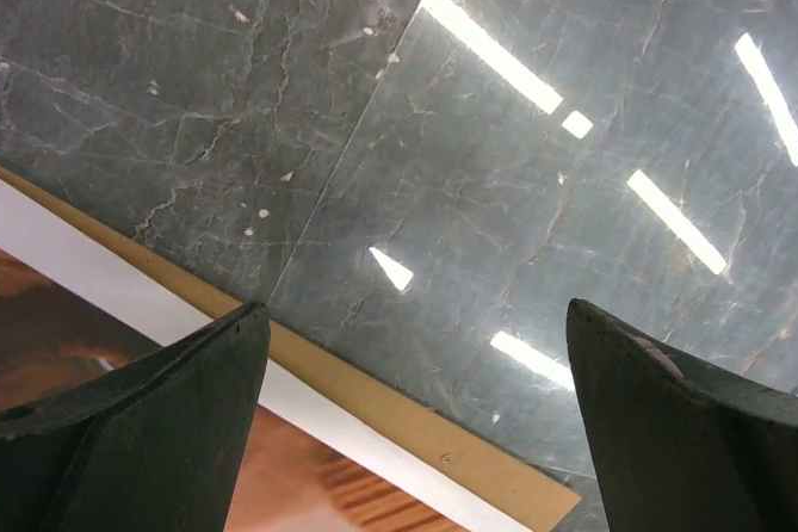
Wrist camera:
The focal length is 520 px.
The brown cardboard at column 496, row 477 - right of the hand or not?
yes

